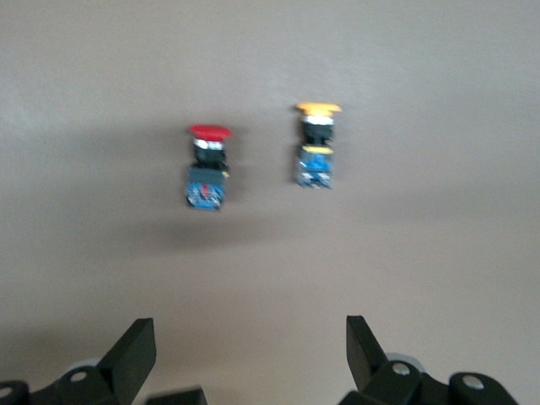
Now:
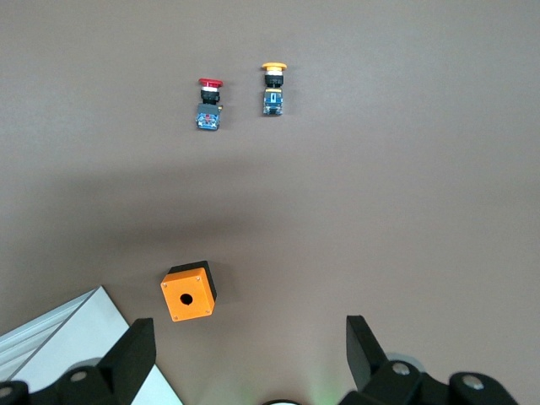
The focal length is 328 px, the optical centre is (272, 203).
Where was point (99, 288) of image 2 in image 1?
out of view
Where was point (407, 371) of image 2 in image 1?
on the gripper
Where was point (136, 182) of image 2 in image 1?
[88, 284]
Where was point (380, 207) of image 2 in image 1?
[460, 308]
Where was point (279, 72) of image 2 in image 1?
[327, 118]
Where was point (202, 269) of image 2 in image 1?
out of view
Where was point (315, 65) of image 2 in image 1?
[382, 103]
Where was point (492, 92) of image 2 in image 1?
out of view
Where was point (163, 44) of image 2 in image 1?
[127, 64]
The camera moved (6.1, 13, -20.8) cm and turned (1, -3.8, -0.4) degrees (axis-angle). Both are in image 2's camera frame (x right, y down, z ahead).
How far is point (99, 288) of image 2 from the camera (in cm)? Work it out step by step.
In image 1: out of view, so can't triangulate
Estimated depth ≈ 61.2 cm
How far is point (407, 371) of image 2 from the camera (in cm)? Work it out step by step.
In image 1: it moves with the camera, so can't triangulate
Estimated depth ≈ 10.2 cm
